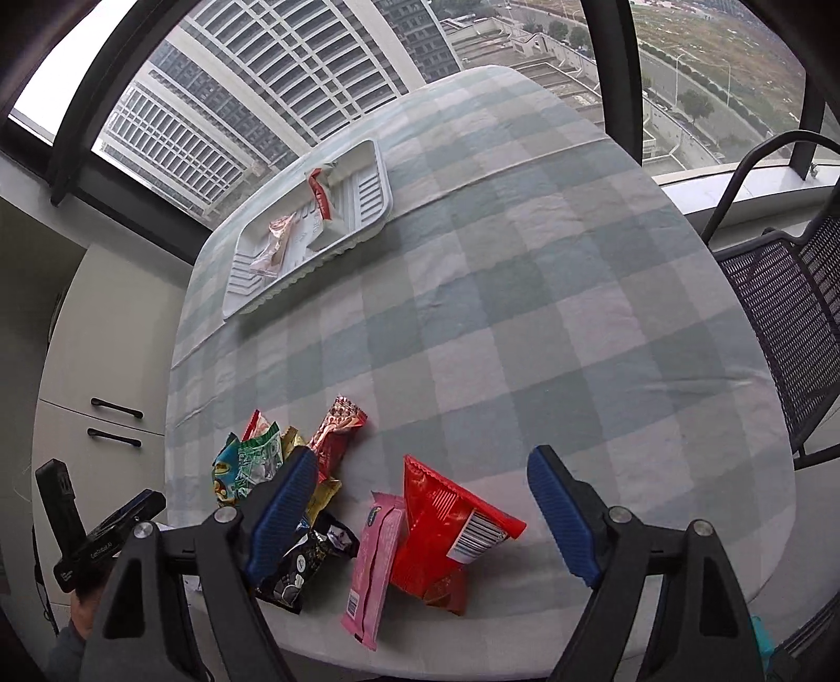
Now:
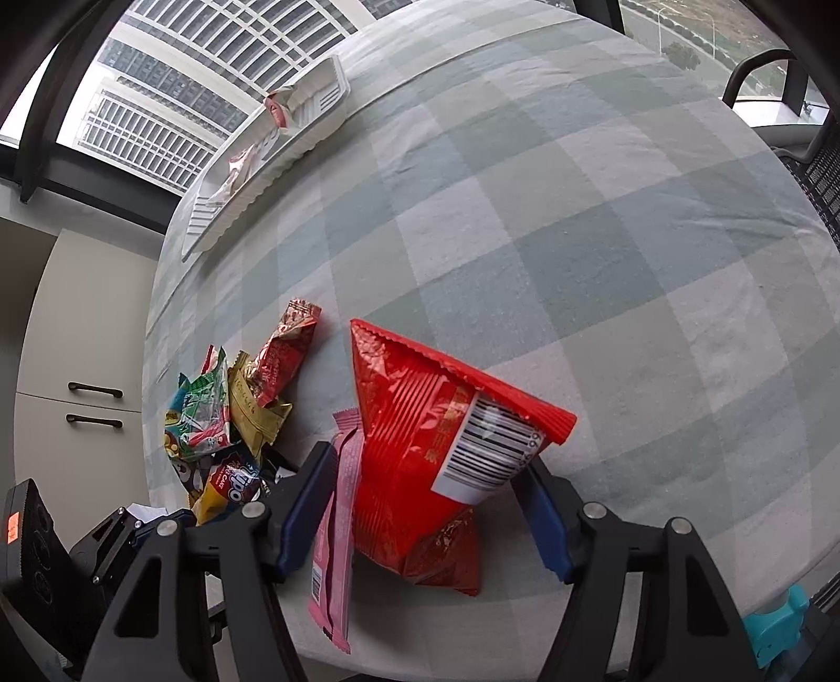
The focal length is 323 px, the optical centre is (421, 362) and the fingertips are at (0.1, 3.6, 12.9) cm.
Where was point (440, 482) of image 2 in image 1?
[451, 552]
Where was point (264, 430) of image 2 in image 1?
[317, 497]
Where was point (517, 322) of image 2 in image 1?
[504, 451]
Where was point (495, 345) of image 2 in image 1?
[488, 464]
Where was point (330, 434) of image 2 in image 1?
[369, 505]
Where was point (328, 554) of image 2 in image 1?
[368, 585]
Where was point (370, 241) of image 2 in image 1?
[405, 365]
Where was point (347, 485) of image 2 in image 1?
[387, 544]
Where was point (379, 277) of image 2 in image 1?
[411, 399]
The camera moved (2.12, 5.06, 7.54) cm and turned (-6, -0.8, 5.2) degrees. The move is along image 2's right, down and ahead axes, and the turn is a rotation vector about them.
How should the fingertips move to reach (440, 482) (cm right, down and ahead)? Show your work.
Match in image 1: (451, 552)
Lens distortion: too large to triangulate
Depth by eye ≈ 8.6 cm
Right of the camera ≈ 0.5 cm
Down from the camera ≈ 3.4 cm
Offset = (right, down, depth) - fingertips = (0.5, 3.4, 8.6) - (0.1, 3.6, 12.9) = (0.4, -0.2, -4.3) cm
Would closing now pinch that exact spot? maybe
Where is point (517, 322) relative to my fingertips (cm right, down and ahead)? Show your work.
Match in image 1: (504, 451)
Lens distortion: too large to triangulate
Depth by eye ≈ 13.7 cm
Right of the camera ≈ 4.2 cm
Down from the camera ≈ -1.8 cm
Offset = (right, down, depth) - fingertips = (4.2, -1.8, 13.7) - (0.1, 3.6, 12.9) = (4.1, -5.4, 0.8) cm
Would closing now pinch that exact spot? no
